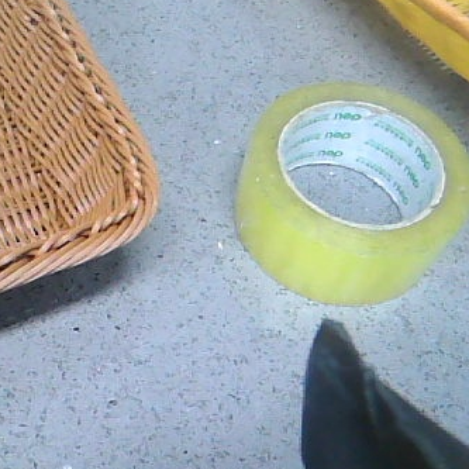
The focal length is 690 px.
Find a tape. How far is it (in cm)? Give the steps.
Pixel: (371, 131)
Edge pixels: (291, 289), (406, 97)
Size in the image = √((406 − 291)² + (289 − 97)²) = 224 px
True size ≈ 11.9 cm
Depth = focal length × true size / size in the image = 690 × 11.9 / 224 = 36.7 cm
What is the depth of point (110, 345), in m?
0.330
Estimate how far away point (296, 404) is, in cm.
32.0
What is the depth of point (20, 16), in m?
0.377
